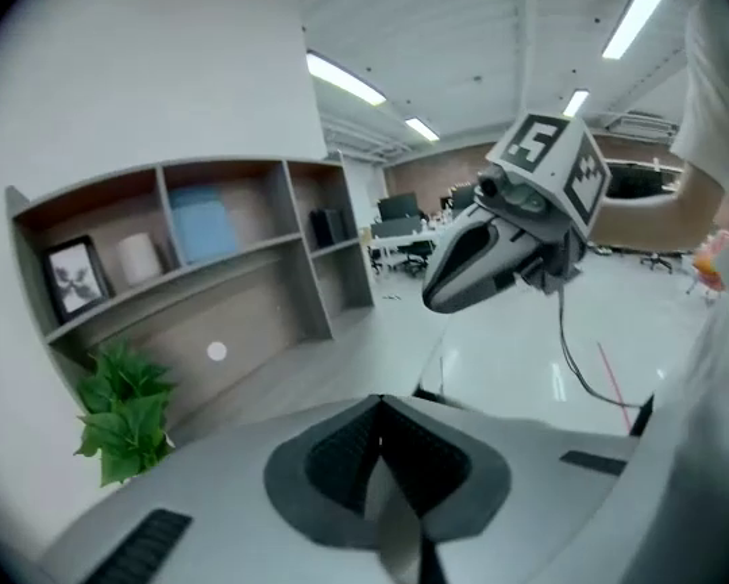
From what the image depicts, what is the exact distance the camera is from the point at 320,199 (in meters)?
0.75

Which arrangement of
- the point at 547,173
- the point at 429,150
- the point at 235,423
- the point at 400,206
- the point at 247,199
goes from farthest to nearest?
the point at 429,150 → the point at 400,206 → the point at 247,199 → the point at 235,423 → the point at 547,173

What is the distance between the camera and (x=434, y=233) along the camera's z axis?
2512 mm

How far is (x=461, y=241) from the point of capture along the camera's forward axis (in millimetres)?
185

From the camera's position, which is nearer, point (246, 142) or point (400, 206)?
point (246, 142)

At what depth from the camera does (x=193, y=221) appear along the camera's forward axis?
0.38 meters

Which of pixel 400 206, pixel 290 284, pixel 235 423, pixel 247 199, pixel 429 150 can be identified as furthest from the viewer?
pixel 429 150

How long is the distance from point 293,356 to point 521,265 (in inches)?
24.53

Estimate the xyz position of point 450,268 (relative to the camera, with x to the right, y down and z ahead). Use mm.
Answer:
(81, -23, 182)

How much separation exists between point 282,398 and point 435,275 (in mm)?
456

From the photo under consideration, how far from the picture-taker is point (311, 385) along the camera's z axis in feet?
1.53

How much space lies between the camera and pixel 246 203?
1.730 feet

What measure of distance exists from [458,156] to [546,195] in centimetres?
557.1

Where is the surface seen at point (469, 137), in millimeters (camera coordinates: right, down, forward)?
(2380, -3620, 3707)

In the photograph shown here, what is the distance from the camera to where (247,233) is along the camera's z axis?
54.1 cm

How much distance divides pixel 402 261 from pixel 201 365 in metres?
3.99

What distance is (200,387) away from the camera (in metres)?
0.43

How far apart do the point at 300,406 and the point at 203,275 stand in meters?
0.40

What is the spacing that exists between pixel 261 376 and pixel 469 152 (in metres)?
5.66

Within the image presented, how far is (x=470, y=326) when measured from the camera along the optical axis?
1783mm

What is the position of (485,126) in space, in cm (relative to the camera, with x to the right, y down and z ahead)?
(265.6, -374.8, 337.2)

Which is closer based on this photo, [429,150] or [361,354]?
[361,354]
